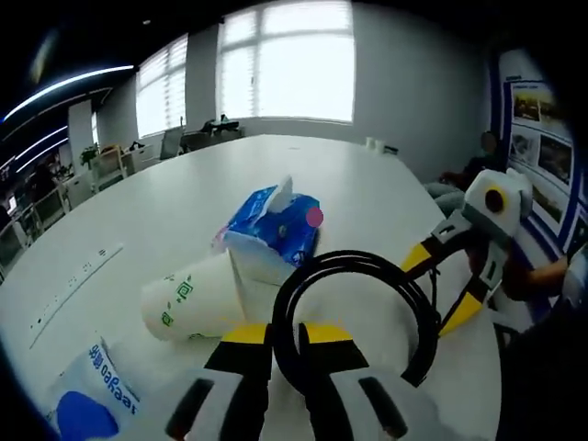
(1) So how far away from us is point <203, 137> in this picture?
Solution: 188 cm
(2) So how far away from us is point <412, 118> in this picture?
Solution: 138 cm
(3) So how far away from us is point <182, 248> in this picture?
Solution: 25 cm
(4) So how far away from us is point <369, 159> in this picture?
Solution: 85 cm
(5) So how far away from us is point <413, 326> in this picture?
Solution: 16 cm
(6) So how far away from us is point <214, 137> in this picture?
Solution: 183 cm
